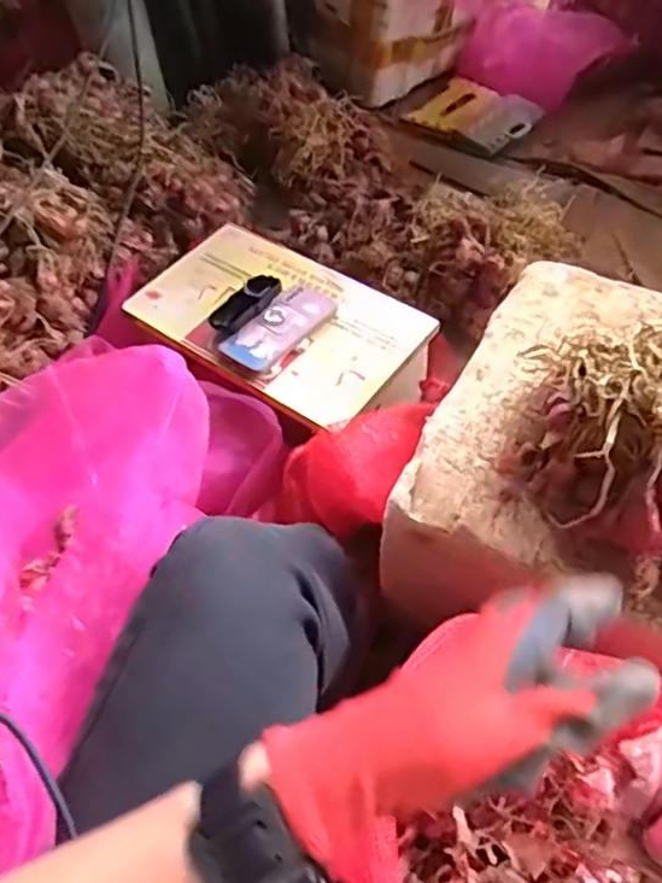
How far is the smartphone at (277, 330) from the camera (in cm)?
95.1
